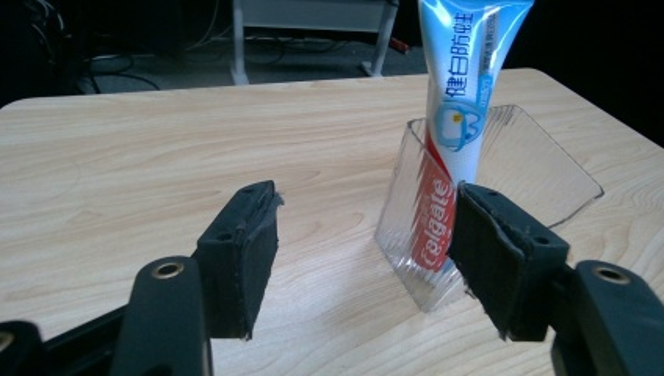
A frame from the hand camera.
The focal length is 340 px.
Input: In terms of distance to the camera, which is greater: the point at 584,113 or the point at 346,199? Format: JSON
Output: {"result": "point at 584,113"}
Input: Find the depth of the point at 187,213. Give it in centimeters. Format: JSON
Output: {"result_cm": 28.1}
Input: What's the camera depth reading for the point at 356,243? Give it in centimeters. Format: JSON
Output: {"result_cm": 28.9}
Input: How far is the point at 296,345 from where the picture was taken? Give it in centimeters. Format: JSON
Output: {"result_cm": 22.3}
